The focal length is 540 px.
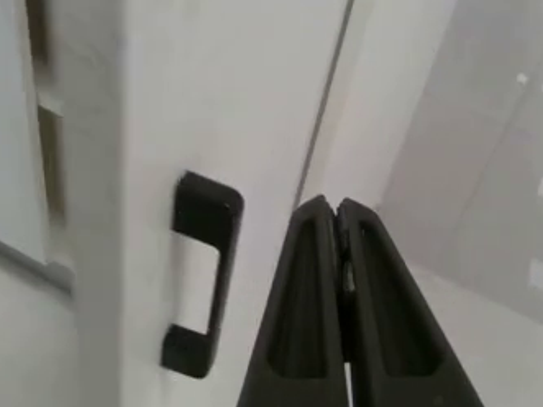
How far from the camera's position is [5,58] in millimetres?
699

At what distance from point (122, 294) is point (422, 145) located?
103.8 cm

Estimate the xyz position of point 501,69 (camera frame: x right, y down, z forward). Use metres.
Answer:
(0.428, -0.247, 0.984)

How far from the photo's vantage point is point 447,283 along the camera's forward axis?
118.3cm

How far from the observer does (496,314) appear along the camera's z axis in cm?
112.4

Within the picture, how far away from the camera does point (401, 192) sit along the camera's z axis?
47.38 inches

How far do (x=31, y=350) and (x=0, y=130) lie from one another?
1.178 feet

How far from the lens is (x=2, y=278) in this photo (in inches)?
39.16

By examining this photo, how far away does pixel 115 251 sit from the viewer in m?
0.162

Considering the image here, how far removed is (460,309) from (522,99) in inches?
17.66

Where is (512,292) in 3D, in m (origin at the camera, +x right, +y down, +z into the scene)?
(0.554, 0.206, 1.186)

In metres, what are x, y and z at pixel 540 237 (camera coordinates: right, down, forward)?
(0.568, 0.072, 1.094)

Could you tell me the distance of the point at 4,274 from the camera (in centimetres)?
99.9

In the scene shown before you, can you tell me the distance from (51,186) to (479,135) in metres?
0.791

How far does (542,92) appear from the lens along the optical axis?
96.9 centimetres

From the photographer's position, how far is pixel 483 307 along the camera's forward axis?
113.2 centimetres
